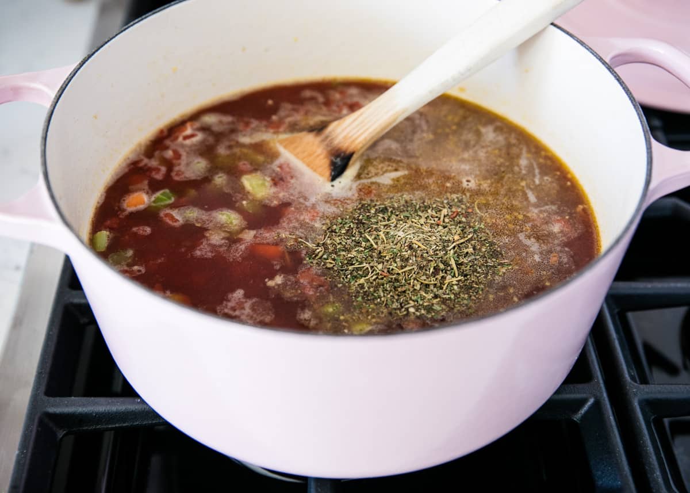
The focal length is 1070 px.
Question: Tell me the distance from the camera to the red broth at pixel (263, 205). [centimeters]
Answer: approximately 50.3cm

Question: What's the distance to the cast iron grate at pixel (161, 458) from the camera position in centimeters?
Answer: approximately 44.7cm

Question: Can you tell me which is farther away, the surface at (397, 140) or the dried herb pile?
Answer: the surface at (397, 140)

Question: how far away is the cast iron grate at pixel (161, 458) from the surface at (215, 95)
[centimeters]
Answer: approximately 20.6cm

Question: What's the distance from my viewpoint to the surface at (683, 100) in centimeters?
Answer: approximately 55.3cm

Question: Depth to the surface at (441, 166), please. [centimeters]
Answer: approximately 52.8cm

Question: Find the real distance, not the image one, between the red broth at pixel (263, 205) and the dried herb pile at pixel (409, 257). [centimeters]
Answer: approximately 8.4cm

